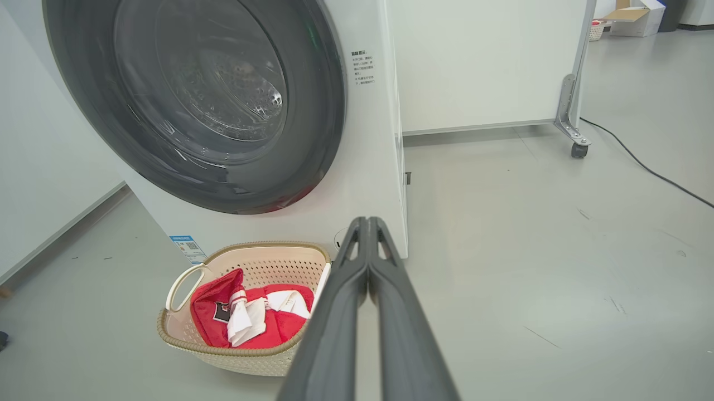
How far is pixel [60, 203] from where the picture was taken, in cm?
88.9 centimetres
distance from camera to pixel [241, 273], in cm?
47.5 centimetres
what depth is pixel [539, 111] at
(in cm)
97.4 centimetres
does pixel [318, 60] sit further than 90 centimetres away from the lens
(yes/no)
no
